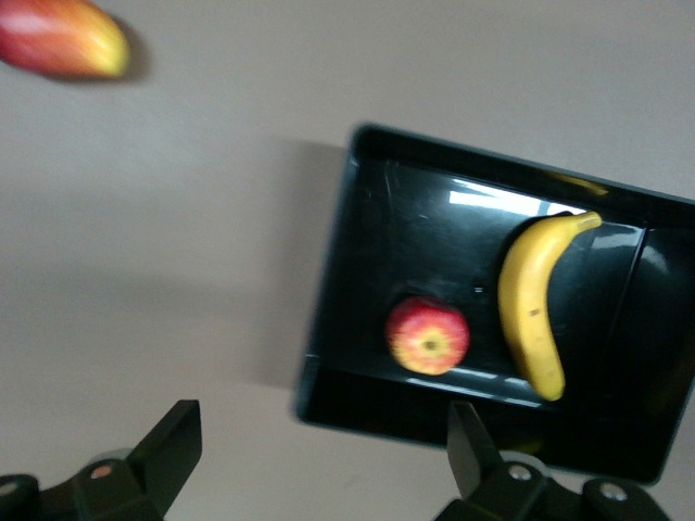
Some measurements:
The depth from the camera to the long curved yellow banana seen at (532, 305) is 39.1 centimetres.
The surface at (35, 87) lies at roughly 38.4 centimetres from the camera.
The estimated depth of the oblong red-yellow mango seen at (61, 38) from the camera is 33.4 centimetres.
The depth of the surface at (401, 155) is 38.7 centimetres.
